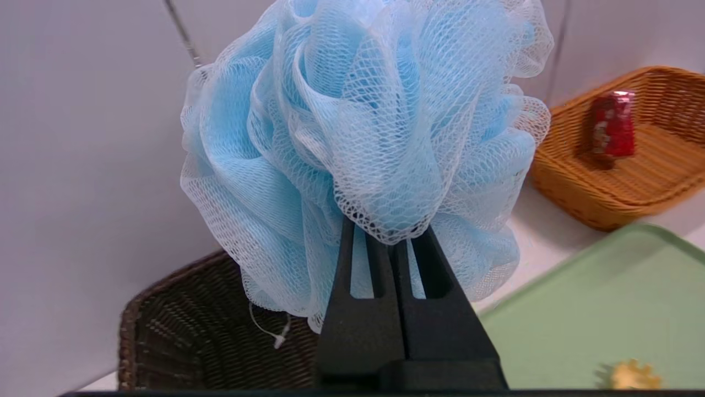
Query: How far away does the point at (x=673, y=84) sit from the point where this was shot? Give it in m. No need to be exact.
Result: 0.51 meters
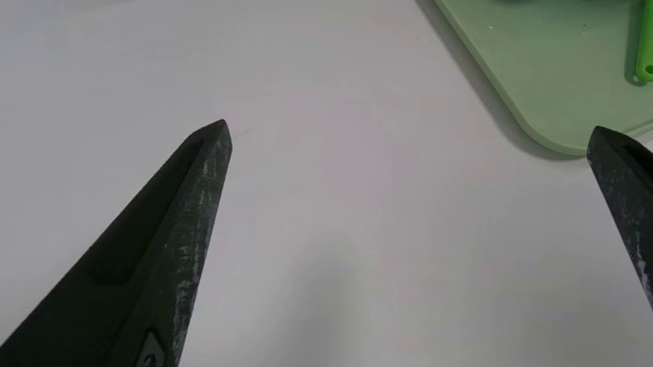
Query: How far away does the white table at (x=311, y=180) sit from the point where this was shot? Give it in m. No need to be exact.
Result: 0.26 meters
